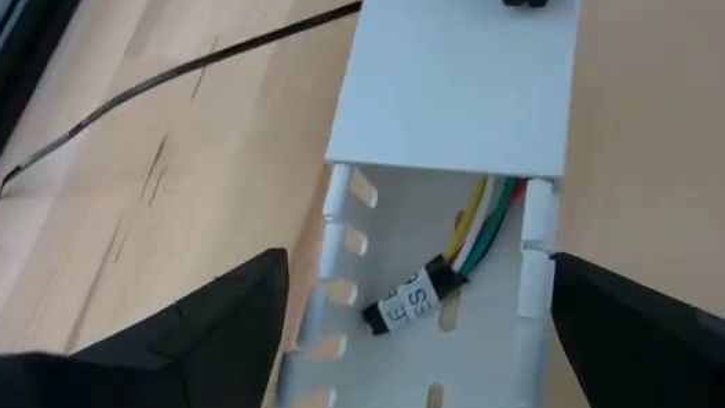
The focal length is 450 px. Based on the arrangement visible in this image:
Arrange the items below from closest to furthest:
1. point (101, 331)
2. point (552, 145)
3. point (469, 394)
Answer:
point (552, 145)
point (469, 394)
point (101, 331)

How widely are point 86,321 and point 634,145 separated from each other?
8.71 inches

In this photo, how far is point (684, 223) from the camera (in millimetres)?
125

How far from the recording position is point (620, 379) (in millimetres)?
78

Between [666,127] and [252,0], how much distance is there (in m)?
0.185

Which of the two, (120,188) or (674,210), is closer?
(674,210)

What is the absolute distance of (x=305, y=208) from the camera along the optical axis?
0.172m

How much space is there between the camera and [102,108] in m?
0.228

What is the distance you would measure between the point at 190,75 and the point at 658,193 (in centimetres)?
20.1

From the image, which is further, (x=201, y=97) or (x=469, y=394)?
(x=201, y=97)

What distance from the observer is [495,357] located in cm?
12.3

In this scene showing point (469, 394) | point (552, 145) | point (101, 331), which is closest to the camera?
point (552, 145)

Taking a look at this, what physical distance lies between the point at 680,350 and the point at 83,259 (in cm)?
22.2

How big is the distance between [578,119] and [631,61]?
0.089 ft

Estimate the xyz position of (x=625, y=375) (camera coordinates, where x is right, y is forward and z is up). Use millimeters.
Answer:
(46, 76, -30)

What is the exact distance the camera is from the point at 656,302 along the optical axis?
0.076m

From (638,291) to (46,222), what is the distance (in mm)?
247

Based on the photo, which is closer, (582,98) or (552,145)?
(552,145)

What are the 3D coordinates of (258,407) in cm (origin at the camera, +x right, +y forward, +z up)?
(-2.0, 8.9, -4.0)

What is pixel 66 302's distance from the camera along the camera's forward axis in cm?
20.0

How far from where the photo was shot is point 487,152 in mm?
99

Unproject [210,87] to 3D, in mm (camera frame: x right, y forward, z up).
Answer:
(-70, 209, 54)

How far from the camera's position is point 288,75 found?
0.637 feet
